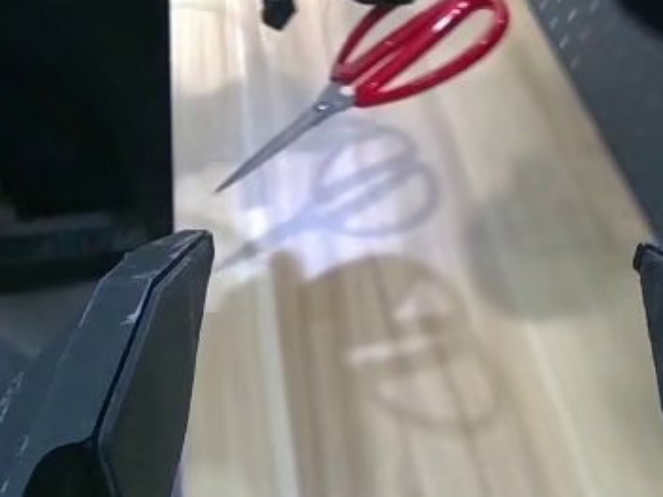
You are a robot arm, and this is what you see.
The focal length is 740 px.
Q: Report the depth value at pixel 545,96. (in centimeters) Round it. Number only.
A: 53
